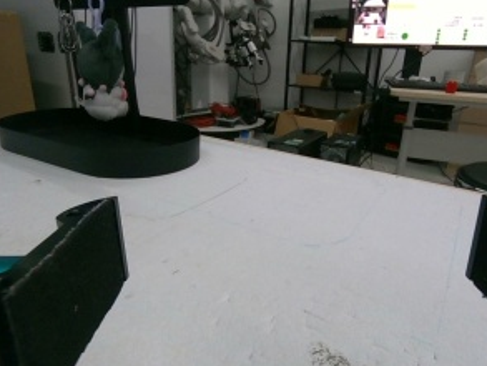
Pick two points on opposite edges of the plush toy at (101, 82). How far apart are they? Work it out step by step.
Physical span ≈ 10.7 cm
Edge pixels: (98, 35), (105, 120)
Span in pixels = √((105 - 98)² + (120 - 35)²) = 85 px
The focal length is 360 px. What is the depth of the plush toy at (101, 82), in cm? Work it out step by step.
Distance from the camera = focal length × physical span / span in pixels = 360 × 10.7 / 85 = 45.3 cm
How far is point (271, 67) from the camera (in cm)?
329.6
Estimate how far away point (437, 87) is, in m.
1.357
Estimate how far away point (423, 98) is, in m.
1.257
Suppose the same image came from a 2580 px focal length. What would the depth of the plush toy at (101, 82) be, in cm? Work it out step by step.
Distance from the camera = focal length × physical span / span in pixels = 2580 × 10.7 / 85 = 324.8 cm
